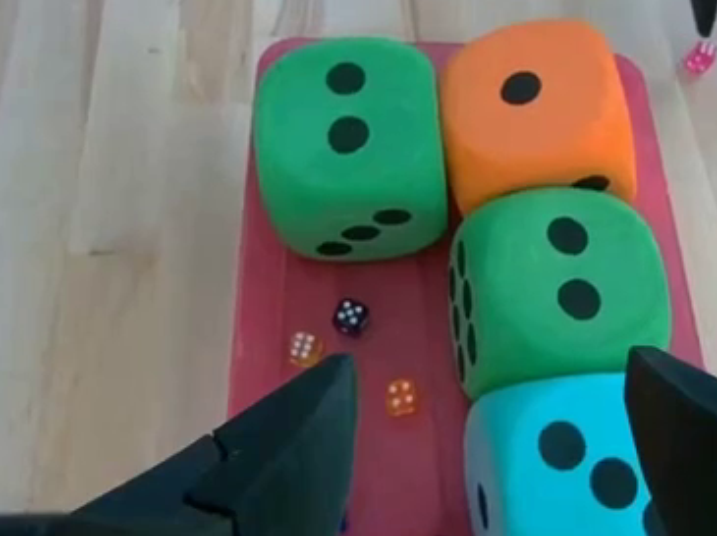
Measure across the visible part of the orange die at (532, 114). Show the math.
True size ≈ 7.8 cm
Opposite edges: (443, 121), (630, 108)
Apparent size = √((630 − 443)² + (121 − 108)²) = 187 px
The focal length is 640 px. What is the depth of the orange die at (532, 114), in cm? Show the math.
Distance = focal length × true size / apparent size = 640 × 7.8 / 187 = 26.7 cm
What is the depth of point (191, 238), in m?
0.326
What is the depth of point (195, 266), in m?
0.320
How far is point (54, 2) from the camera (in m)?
0.375
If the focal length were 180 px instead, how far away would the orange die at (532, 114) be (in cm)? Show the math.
Distance = focal length × true size / apparent size = 180 × 7.8 / 187 = 7.5 cm
